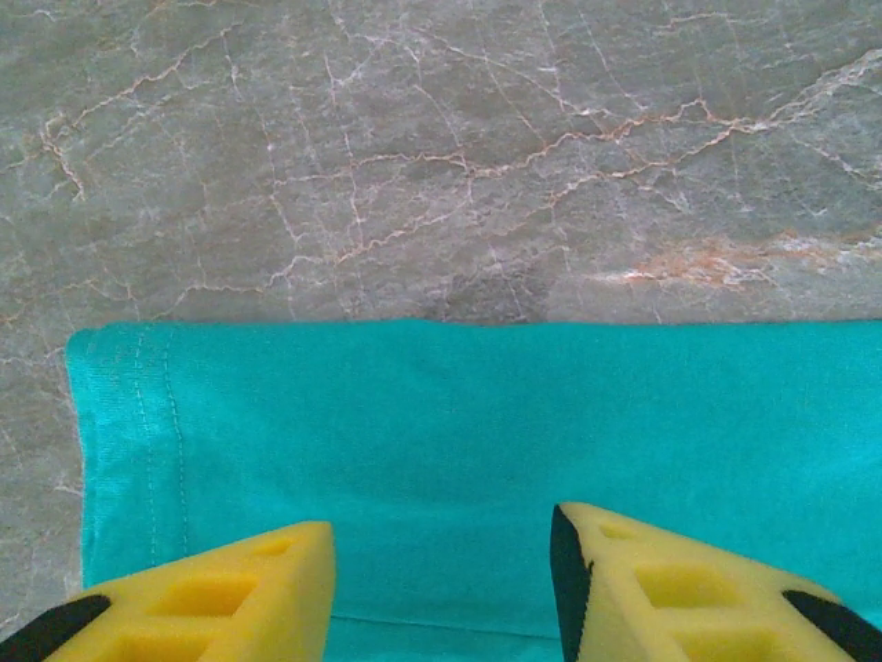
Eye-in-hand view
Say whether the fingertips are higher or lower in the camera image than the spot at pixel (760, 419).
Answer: Lower.
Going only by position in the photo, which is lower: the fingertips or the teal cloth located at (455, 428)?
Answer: The fingertips.
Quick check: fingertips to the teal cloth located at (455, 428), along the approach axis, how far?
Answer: ~27 millimetres.
